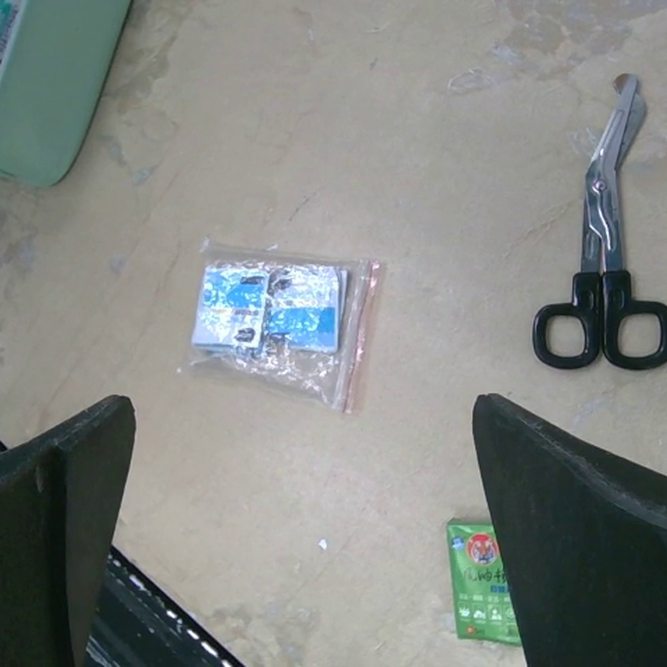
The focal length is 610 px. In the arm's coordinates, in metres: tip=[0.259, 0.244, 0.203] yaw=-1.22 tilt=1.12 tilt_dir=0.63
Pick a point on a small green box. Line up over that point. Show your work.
Small green box: at (482, 612)
Going straight down, the gripper lands at: (487, 418)
Gap right in the picture ≈ -0.002 m
Gap up in the picture ≈ -0.094 m
Picture right, in the arm's axes = (cos(yaw), sin(yaw)) = (cos(-1.22), sin(-1.22)) = (0.344, -0.939)
Picture up, in the arm's axes = (-sin(yaw), cos(yaw)) = (0.939, 0.344)
Move = gap right * picture right + gap up * picture up = -0.002 * (0.344, -0.939) + (-0.094) * (0.939, 0.344) = (-0.089, -0.030) m
Target = tip + move = (0.259, 0.244) + (-0.089, -0.030) = (0.170, 0.214) m
Distance to move = sqrt((-0.089)^2 + (-0.030)^2) = 0.094 m
Lined up already (within 0.02 m)? 0.094 >= 0.02, so no
